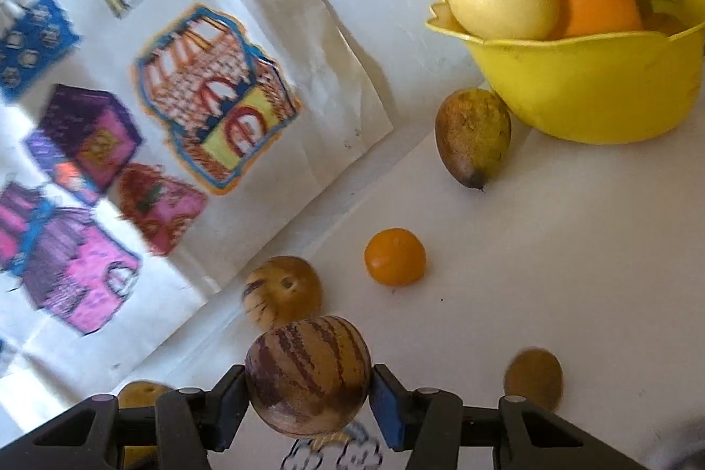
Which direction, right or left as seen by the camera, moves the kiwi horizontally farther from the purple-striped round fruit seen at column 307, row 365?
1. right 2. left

1

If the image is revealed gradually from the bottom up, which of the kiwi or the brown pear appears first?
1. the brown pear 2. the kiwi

2

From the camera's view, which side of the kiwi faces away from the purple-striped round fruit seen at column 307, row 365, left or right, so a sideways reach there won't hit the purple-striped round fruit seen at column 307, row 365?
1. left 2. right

2

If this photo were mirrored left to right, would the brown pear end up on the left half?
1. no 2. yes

2

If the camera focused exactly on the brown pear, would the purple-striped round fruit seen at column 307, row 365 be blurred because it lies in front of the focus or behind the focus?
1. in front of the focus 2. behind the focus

1

